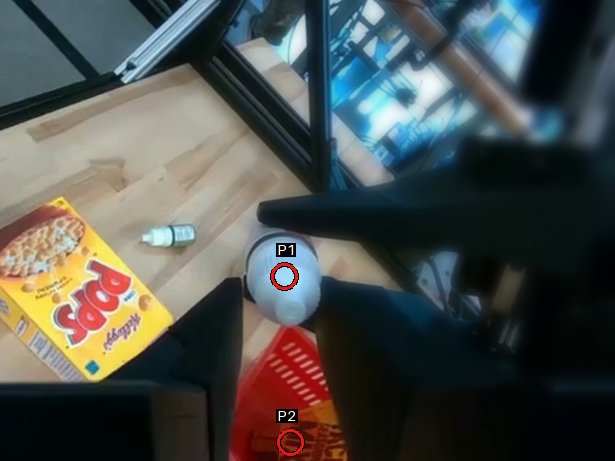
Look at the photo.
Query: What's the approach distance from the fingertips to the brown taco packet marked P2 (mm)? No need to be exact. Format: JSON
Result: {"estimate_mm": 128}
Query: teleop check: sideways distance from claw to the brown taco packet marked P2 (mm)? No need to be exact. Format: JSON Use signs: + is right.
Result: {"right_mm": 20}
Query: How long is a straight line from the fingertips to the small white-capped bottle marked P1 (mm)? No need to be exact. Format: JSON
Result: {"estimate_mm": 21}
